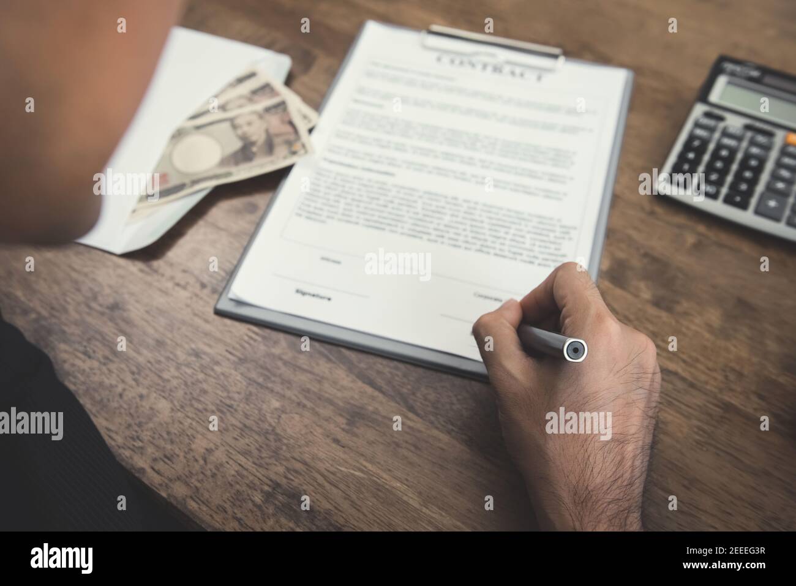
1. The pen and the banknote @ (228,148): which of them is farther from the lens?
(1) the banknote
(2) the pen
1
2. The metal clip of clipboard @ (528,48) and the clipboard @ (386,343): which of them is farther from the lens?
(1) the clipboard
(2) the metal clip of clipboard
2
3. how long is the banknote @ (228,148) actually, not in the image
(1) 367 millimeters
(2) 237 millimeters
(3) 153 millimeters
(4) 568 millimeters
3
